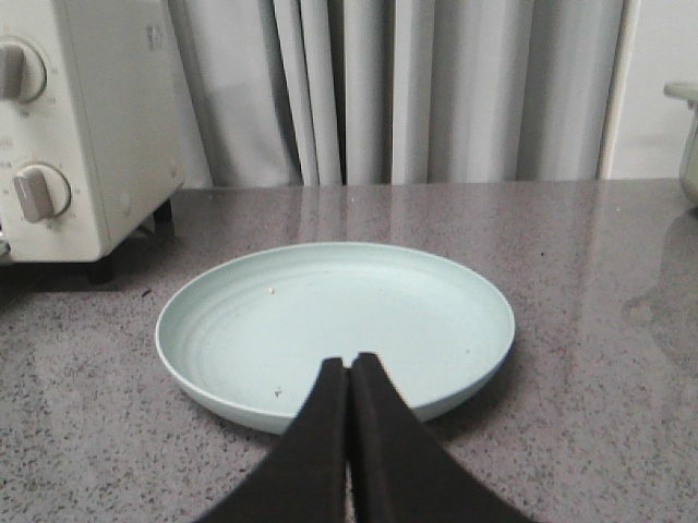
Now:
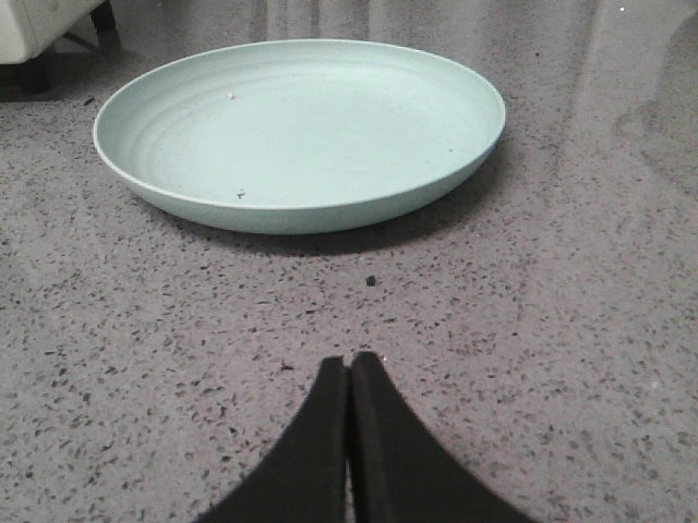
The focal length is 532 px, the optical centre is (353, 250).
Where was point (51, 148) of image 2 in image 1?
[111, 340]
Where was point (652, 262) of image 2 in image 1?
[660, 478]
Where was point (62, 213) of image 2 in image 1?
[119, 407]
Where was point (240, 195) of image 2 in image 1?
[277, 393]
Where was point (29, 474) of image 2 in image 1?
out of view
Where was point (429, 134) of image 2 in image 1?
[447, 334]
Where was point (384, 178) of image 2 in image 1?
[407, 378]
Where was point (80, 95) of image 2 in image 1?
[138, 286]
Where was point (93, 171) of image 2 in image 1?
[147, 364]
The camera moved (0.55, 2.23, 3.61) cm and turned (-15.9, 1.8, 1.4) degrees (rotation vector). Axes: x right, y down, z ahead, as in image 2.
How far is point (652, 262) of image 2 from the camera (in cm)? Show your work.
In image 1: (660, 478)
Lens distortion: small
Without the rotation = (660, 478) rotated by (15.9, -1.8, -1.4) degrees = (621, 309)
Shift in y = 309 - 262 = 47 px
Pixels from centre = 309 - 250 = 59 px
Depth = (focal length * move down - pixels from centre * move ahead) / shift = (532 * 2.23 - 59 * 3.61) / 47 = (1186.36 - 212.99) / 47 = 973.37 / 47 = 20.7 cm
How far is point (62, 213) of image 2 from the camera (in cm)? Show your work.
In image 1: (119, 407)
Lens distortion: small
Without the rotation = (119, 407) rotated by (15.9, -1.8, -1.4) degrees = (111, 262)
Shift in x = 111 - 62 = 49 px
Pixels from centre = 111 - 353 = -242 px
Depth = (focal length * move right - pixels from centre * move ahead) / shift = (532 * 0.55 - (-242) * 3.61) / 49 = (292.6 - (-873.62)) / 49 = 1166.22 / 49 = 23.8 cm
